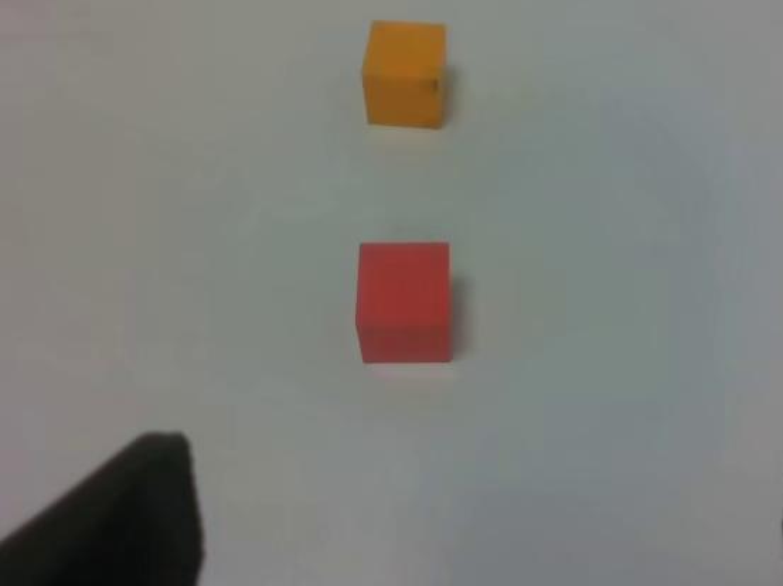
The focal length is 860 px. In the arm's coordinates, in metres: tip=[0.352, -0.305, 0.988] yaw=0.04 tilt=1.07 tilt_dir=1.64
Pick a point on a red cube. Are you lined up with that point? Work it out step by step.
Red cube: at (404, 302)
Spot straight below the gripper: below the picture
Error right in the picture ≈ -0.026 m
Error up in the picture ≈ 0.159 m
Picture right, in the arm's axes = (cos(yaw), sin(yaw)) = (cos(0.04), sin(0.04)) = (0.999, 0.040)
Picture up, in the arm's axes = (-sin(yaw), cos(yaw)) = (-0.040, 0.999)
Move = error right × picture right + error up × picture up = -0.026 × (0.999, 0.040) + 0.159 × (-0.040, 0.999) = (-0.032, 0.158) m
Goal = tip + move = (0.352, -0.305) + (-0.032, 0.158) = (0.320, -0.147) m
Distance to move = √((-0.032)² + 0.158²) = 0.161 m
Lined up (within 0.02 m)? 0.161 ≥ 0.02, so no
